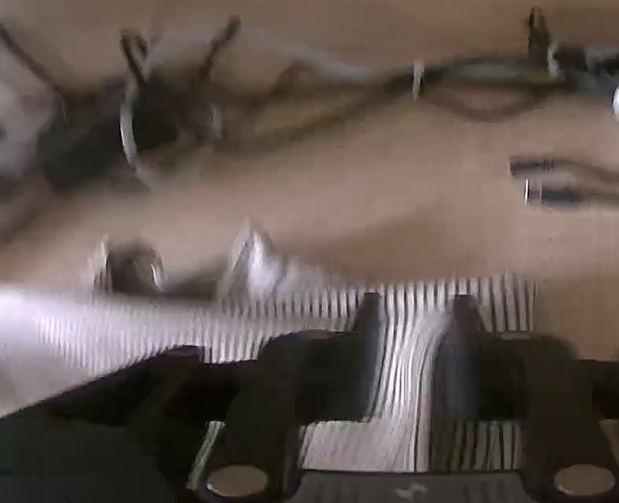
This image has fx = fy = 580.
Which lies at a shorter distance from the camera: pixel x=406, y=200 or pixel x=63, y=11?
pixel x=406, y=200
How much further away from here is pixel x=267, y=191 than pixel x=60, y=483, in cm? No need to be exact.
roughly 28 cm
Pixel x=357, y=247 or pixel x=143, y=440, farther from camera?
pixel x=357, y=247
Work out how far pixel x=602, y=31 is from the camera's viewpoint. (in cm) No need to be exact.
roughly 30 cm
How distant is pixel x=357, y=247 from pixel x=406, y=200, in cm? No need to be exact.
roughly 4 cm
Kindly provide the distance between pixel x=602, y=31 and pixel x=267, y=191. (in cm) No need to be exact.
roughly 22 cm
